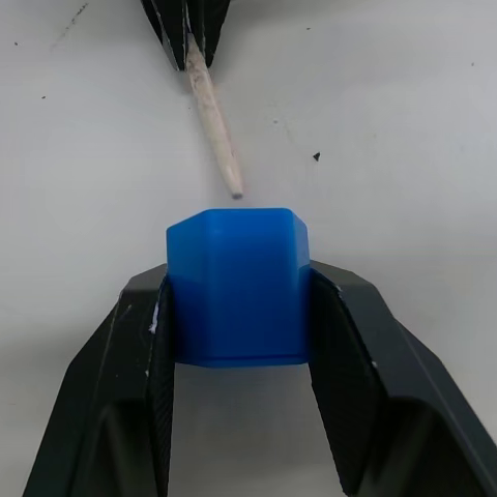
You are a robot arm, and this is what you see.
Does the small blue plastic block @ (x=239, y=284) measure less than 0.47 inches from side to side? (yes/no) no
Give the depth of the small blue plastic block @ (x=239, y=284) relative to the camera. 7.7 centimetres
